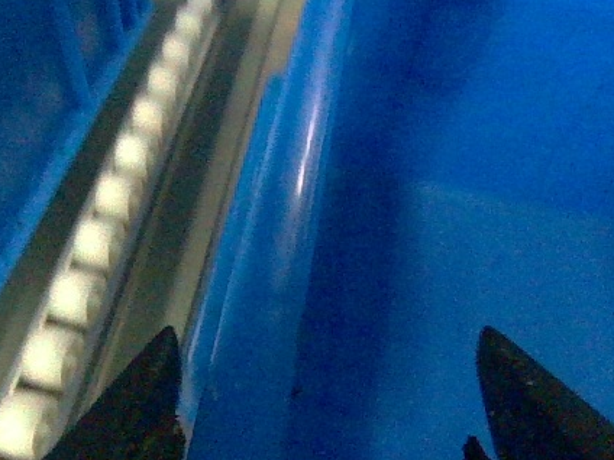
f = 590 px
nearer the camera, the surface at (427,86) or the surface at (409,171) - the surface at (427,86)
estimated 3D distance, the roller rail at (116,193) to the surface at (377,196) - 0.165 meters
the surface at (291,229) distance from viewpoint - 0.135 meters
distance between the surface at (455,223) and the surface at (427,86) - 0.087 meters
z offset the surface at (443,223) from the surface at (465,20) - 0.076 meters
